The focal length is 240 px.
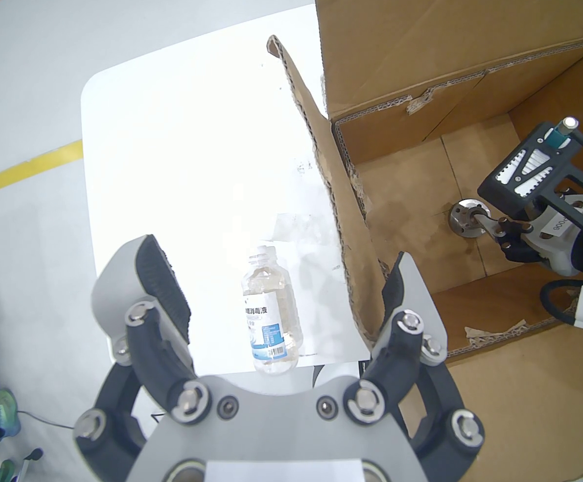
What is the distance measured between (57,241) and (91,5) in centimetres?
131.4

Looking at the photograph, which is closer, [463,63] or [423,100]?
[463,63]

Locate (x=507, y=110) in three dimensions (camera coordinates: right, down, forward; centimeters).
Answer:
(31.7, -19.1, 32.8)

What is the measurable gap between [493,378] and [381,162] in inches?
11.52

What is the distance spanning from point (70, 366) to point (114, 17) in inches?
72.39

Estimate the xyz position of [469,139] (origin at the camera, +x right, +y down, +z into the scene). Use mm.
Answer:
(267, -152, 346)

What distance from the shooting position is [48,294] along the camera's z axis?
110.1 centimetres

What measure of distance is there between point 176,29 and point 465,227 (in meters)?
1.467

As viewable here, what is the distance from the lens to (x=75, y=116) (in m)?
1.093

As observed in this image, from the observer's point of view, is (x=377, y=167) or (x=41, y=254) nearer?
(x=377, y=167)

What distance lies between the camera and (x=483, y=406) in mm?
181

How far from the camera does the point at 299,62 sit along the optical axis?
37.6 cm

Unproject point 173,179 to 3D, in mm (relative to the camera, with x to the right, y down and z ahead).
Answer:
(-204, -106, 394)

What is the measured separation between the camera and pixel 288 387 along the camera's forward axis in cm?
97.5

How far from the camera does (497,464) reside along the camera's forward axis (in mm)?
169

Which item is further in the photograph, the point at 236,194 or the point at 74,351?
the point at 74,351

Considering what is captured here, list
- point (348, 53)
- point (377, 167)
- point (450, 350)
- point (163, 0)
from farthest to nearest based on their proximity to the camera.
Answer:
point (163, 0) → point (377, 167) → point (450, 350) → point (348, 53)

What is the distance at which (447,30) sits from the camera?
0.543ft

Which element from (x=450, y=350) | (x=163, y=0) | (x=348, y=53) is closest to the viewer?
(x=348, y=53)

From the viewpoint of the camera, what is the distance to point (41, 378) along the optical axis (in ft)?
3.611

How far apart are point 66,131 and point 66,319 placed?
977mm

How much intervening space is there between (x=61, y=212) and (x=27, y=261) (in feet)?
1.179

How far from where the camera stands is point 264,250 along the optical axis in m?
0.341
